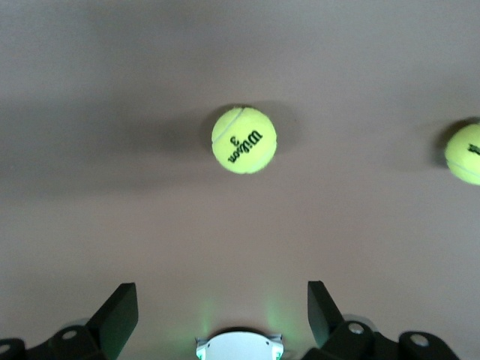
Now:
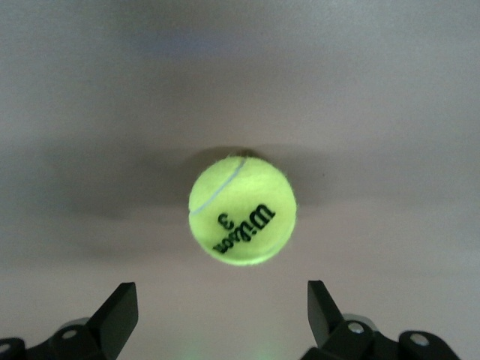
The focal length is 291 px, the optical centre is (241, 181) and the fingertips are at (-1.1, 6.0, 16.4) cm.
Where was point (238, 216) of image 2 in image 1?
[241, 137]
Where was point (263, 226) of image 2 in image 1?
[256, 142]
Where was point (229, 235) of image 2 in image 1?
[237, 149]
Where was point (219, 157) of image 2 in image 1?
[229, 109]
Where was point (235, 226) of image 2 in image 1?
[240, 143]
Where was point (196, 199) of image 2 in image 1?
[216, 132]
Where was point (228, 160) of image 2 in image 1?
[234, 109]
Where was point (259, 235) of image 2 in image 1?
[254, 149]
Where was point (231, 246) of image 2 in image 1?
[238, 156]
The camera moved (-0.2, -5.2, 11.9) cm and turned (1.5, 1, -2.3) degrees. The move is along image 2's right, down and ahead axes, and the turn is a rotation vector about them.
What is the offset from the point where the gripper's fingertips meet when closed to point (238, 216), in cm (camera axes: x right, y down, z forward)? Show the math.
In image 1: (241, 137)
Lens distortion: small
With the camera's turn undone = (241, 137) rotated by (-1.5, -1, 2.3) degrees = (238, 145)
Shift in y = 145 − 216 = -71 px
Pixels from centre = 145 − 181 = -36 px
Depth = (focal length × move down − pixels from centre × move ahead) / shift = (291 × (-5.2) − (-36) × 11.9) / (-71) = (-1513.2 − (-428.4)) / (-71) = -1084.8 / (-71) = 15.3 cm
Right of the camera = (x − centre x) × depth / focal length = (238 − 241) × 15.3 / 291 = -0.2 cm
Down from the camera = (y − centre y) × depth / focal length = (216 − 181) × 15.3 / 291 = 1.8 cm
Offset = (right, down, depth) − fingertips = (-0.2, 1.8, 15.3) − (-1.1, 6.0, 16.4) = (0.9, -4.2, -1.1) cm
Would closing now pinch that exact spot? no
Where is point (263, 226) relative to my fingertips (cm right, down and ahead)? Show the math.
In image 1: (256, 142)
Lens distortion: small
With the camera's turn undone = (256, 142) rotated by (-1.5, -1, 2.3) degrees = (252, 150)
Shift in y = 150 − 226 = -76 px
Pixels from centre = 150 − 181 = -31 px
Depth = (focal length × move down − pixels from centre × move ahead) / shift = (291 × (-5.2) − (-31) × 11.9) / (-76) = (-1513.2 − (-368.9)) / (-76) = -1144.3 / (-76) = 15.1 cm
Right of the camera = (x − centre x) × depth / focal length = (263 − 241) × 15.1 / 291 = 1.1 cm
Down from the camera = (y − centre y) × depth / focal length = (226 − 181) × 15.1 / 291 = 2.3 cm
Offset = (right, down, depth) − fingertips = (1.1, 2.3, 15.1) − (-1.1, 6.0, 16.4) = (2.2, -3.7, -1.3) cm
Would closing now pinch that exact spot? no
